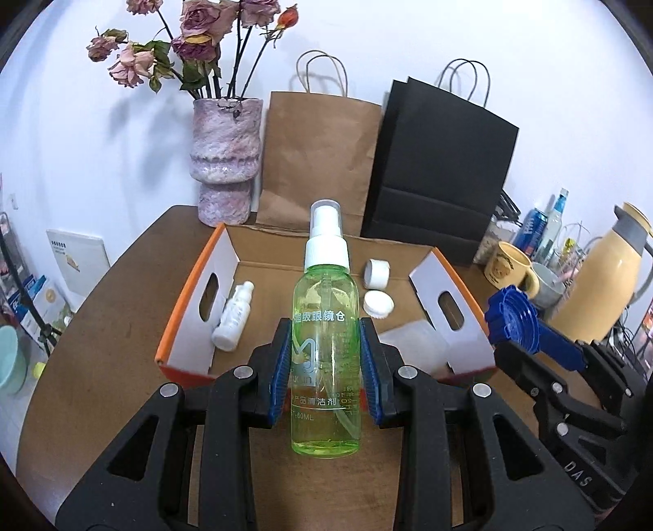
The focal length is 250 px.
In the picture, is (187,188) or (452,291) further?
(187,188)

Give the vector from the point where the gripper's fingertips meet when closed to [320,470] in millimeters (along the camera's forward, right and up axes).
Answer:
(26, -4, -144)

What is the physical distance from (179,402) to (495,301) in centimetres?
17.0

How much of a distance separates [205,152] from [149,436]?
0.40 m

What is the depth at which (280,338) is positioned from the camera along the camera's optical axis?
10.0 cm

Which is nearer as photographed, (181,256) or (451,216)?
(181,256)

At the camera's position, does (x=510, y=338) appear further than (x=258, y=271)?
No

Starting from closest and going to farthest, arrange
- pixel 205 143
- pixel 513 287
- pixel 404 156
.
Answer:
pixel 513 287 < pixel 205 143 < pixel 404 156

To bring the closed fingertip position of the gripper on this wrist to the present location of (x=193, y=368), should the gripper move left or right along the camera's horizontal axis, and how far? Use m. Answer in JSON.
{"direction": "left", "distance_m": 0.117}

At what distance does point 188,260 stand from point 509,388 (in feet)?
1.68

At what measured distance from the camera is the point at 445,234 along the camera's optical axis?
451mm

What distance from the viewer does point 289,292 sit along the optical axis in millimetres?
338

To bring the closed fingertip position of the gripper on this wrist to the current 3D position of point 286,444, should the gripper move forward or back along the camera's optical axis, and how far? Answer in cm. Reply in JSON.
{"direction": "forward", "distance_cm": 4.3}

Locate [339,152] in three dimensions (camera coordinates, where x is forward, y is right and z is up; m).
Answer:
(0.416, 0.026, 0.186)

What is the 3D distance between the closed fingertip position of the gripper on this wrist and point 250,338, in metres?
0.16

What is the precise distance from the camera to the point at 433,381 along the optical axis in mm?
71

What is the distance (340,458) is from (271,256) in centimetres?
27.9

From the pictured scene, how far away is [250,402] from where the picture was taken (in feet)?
0.22

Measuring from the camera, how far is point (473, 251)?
0.47 meters

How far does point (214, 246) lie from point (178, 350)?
14.3 centimetres

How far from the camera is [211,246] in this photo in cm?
27.7

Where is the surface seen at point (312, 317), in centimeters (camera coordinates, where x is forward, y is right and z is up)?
(10.4, -0.5, -2.5)

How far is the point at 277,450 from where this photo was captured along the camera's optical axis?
167 millimetres

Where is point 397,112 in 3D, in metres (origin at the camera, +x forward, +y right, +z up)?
(0.345, 0.118, 0.237)

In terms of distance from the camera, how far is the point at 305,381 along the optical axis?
0.09 m

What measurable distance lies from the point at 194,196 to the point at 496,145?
0.65m

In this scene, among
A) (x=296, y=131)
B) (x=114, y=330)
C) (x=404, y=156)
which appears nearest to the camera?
(x=114, y=330)
